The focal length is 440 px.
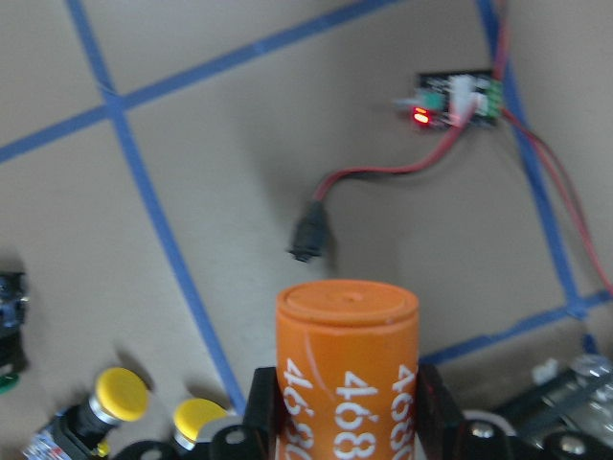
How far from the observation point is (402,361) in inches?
4.99

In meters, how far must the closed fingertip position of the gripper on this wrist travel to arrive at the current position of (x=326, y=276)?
0.127

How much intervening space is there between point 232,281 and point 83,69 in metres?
0.159

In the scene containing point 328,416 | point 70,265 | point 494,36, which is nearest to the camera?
point 328,416

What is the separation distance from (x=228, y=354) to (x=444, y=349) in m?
0.141

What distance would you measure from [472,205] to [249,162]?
14.2 cm

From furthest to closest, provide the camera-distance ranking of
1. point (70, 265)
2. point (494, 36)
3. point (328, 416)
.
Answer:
point (70, 265) > point (494, 36) > point (328, 416)

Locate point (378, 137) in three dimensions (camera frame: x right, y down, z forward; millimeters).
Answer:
(43, -58, 273)

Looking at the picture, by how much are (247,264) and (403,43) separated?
0.166 metres

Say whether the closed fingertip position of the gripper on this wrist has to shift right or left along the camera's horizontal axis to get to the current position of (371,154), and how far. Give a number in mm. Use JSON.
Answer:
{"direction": "right", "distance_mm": 26}

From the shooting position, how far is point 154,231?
0.282m

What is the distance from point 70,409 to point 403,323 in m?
0.269

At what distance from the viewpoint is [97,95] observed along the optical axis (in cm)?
27.4

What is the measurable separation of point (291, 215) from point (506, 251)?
0.137m

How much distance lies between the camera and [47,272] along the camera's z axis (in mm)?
287

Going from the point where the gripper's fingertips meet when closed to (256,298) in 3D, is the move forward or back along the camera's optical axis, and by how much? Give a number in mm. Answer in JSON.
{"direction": "forward", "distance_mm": 126}

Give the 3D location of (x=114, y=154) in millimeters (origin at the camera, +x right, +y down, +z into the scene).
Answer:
(-122, -48, 278)

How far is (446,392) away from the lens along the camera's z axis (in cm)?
12.6

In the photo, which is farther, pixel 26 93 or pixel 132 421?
pixel 132 421

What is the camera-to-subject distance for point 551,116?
0.270 meters

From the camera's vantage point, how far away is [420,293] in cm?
28.5

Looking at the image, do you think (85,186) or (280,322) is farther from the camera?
(85,186)

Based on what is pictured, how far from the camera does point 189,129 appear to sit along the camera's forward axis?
0.275 meters

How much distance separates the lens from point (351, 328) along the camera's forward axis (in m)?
0.121

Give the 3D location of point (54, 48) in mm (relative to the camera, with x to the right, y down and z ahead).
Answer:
(-156, -112, 271)

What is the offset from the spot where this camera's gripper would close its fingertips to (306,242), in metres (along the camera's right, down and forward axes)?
(-0.014, -0.050, 0.120)

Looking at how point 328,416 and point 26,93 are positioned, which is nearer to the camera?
point 328,416
